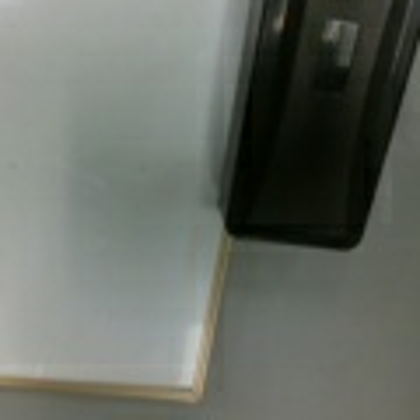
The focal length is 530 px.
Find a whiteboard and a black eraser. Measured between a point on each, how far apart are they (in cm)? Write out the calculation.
Whiteboard: at (106, 176), depth ≈ 19.8 cm
Black eraser: at (306, 131), depth ≈ 16.7 cm
Difference in the image plane ≈ 7.1 cm
Depth difference = 19.8 - 16.7 = 3.1 cm
Distance = √(difference in the image plane² + depth difference²) = √(7.1² + 3.1²) = 7.7 cm
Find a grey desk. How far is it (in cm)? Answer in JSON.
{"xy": [334, 334], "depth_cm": 24.7}
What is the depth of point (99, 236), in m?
0.21
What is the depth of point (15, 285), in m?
0.21
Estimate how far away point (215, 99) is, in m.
0.19
